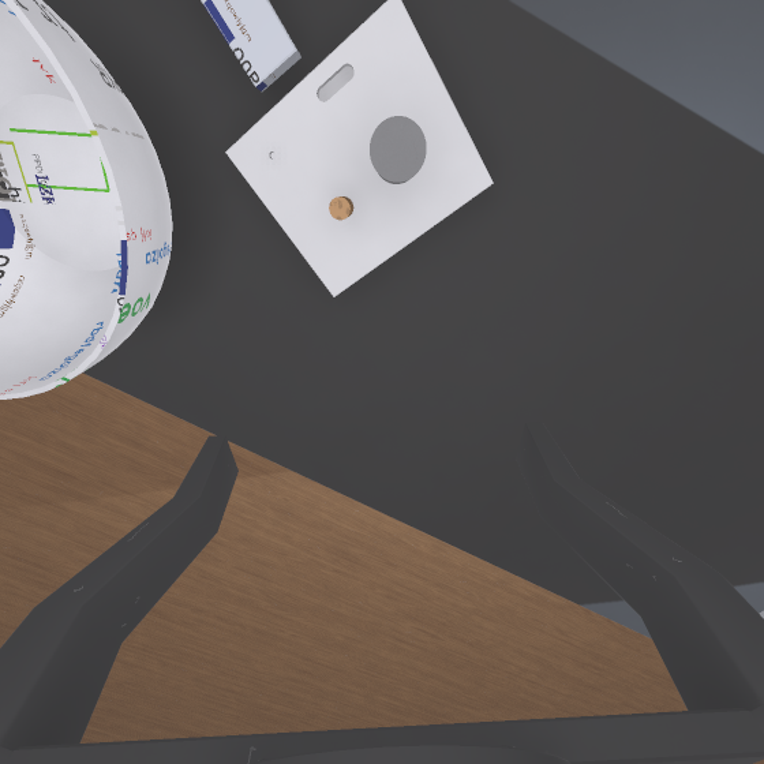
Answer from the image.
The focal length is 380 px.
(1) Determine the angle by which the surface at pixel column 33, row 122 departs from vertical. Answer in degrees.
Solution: 90°
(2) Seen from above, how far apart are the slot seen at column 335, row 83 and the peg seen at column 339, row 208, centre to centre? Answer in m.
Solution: 0.061 metres
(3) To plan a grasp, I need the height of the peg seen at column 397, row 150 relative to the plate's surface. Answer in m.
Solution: 0.047 metres
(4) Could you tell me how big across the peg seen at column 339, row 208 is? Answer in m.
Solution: 0.012 metres
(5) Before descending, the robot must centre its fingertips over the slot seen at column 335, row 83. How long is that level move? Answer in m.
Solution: 0.134 metres
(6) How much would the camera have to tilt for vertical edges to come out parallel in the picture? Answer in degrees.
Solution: 64°
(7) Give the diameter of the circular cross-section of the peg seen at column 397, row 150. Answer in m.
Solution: 0.027 metres
